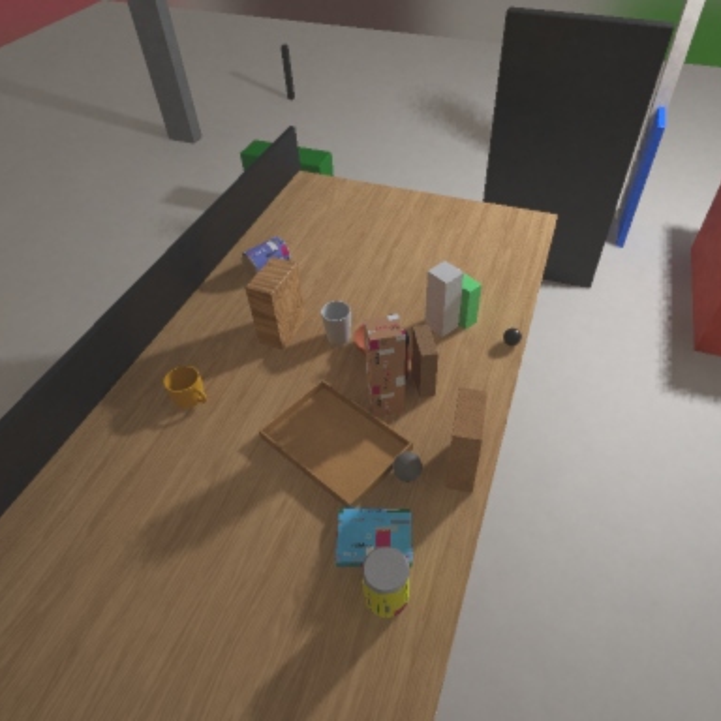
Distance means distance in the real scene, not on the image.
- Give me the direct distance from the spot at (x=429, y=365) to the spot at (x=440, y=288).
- 7.8 in
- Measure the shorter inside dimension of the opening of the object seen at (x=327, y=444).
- 6.7 in
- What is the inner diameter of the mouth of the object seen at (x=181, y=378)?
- 2.6 in
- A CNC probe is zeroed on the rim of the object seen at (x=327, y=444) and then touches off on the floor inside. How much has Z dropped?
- 0.9 in
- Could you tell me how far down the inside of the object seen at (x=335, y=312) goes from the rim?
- 3.2 in
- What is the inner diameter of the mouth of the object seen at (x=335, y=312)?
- 2.5 in
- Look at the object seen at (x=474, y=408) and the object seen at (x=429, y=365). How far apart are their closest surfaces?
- 4.9 in
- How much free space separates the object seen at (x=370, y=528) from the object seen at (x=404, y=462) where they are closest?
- 2.2 in
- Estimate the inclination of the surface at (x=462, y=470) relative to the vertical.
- 0 deg
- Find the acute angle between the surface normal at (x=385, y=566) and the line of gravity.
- 0 deg
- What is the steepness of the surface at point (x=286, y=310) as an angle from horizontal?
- 90 deg
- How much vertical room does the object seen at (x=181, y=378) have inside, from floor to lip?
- 2.1 in
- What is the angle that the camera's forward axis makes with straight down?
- 43 deg
